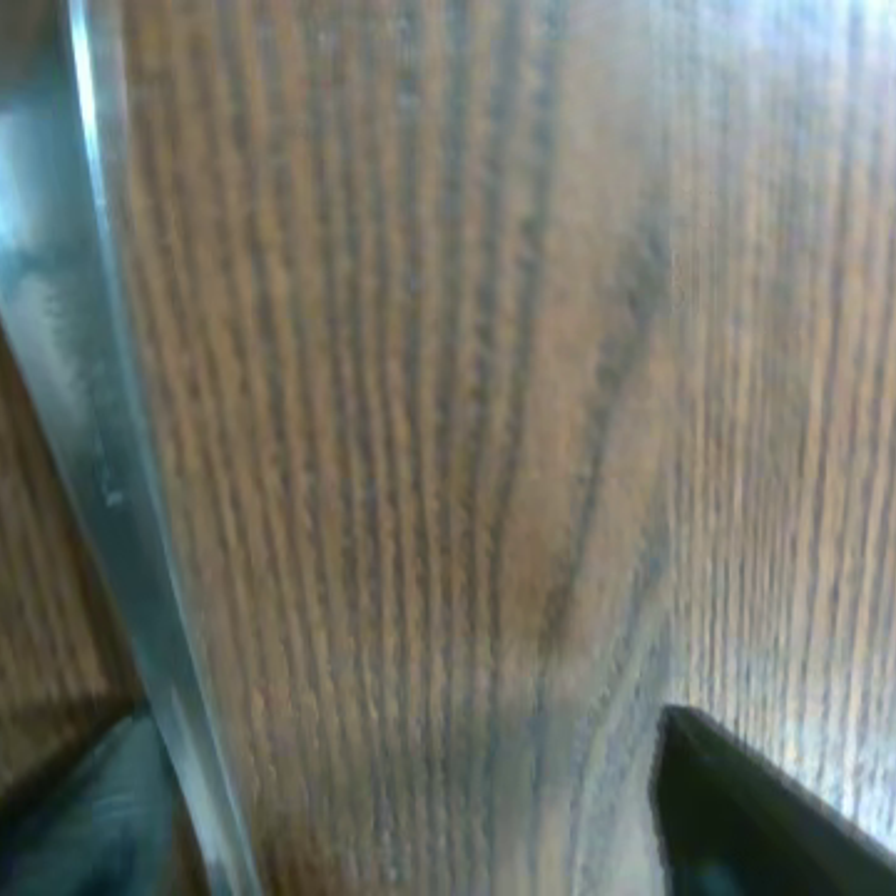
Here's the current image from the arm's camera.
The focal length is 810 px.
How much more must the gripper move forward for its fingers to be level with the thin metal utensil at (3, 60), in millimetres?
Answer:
12 mm.
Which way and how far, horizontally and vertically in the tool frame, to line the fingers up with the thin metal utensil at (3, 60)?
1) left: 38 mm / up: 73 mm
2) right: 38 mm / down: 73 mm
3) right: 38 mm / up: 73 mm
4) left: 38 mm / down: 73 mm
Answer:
1
